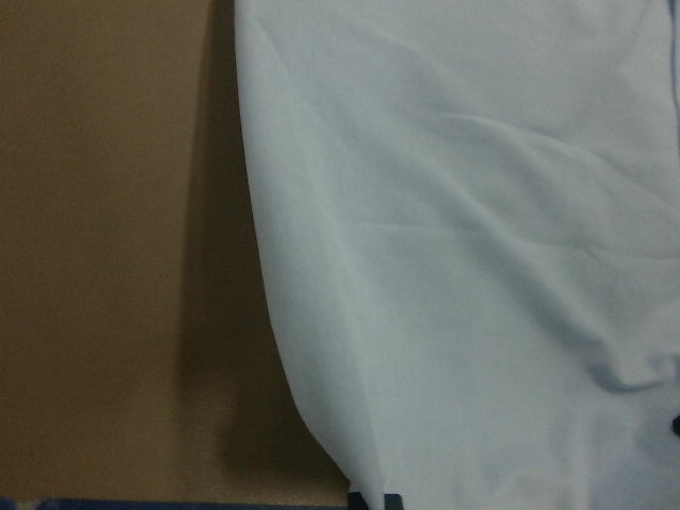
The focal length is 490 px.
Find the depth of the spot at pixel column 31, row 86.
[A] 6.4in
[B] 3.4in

[A]

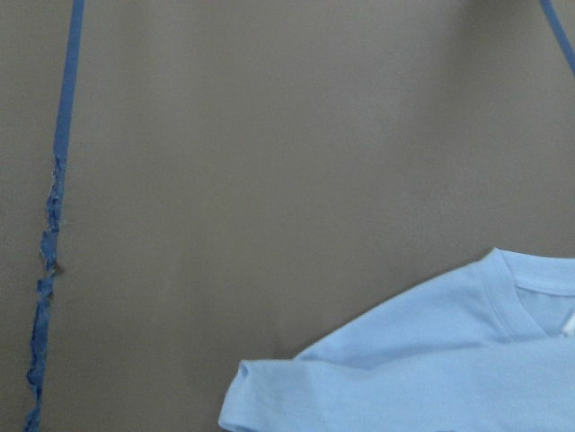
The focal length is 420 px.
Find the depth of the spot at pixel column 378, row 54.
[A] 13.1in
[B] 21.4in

[A]

